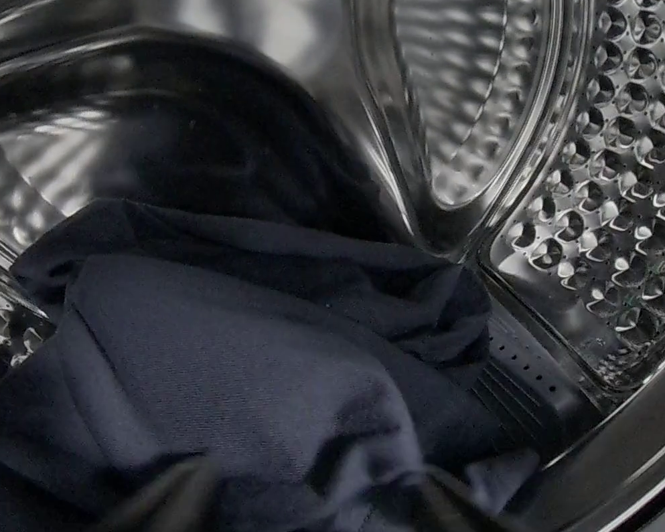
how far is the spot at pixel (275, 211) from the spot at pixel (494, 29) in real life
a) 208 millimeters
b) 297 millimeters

a

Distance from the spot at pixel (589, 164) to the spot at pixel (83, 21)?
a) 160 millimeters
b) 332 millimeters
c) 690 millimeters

b

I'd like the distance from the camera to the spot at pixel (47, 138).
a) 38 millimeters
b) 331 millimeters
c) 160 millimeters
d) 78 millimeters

c

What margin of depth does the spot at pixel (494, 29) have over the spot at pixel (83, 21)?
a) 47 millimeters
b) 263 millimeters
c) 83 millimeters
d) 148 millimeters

c

